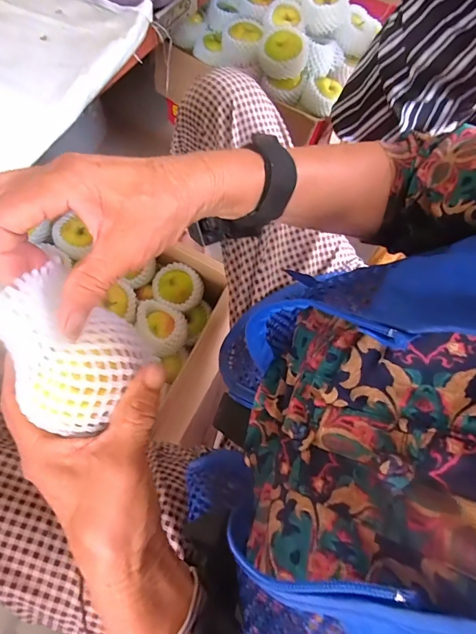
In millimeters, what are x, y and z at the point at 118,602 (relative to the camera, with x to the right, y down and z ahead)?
(-66, 148, 235)

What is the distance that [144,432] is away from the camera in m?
0.239

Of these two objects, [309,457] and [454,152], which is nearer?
[309,457]

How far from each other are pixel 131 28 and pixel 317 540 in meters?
0.570

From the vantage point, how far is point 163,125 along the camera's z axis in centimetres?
90.6

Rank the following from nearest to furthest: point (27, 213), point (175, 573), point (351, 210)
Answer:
point (27, 213) → point (175, 573) → point (351, 210)

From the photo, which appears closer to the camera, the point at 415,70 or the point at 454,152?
the point at 454,152

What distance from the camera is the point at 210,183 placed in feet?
0.766

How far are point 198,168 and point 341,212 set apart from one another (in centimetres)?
12.6

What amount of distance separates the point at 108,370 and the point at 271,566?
133mm

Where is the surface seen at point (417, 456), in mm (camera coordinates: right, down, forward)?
(76, 56, 193)

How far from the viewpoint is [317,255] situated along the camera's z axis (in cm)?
43.9

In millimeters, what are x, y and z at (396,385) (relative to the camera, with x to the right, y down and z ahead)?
(76, 29, 211)

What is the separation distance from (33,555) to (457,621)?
11.50 inches

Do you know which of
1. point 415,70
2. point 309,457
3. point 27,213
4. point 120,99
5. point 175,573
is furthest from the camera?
point 120,99

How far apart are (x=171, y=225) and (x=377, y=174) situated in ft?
0.541

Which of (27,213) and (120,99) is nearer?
(27,213)

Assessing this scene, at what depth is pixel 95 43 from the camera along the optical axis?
467 mm

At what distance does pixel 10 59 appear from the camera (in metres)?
0.461

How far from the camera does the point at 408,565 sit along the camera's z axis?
0.586 ft

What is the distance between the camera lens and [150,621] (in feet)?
0.787

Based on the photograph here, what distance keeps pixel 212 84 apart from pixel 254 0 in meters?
0.417

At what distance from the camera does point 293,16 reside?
63.6 centimetres
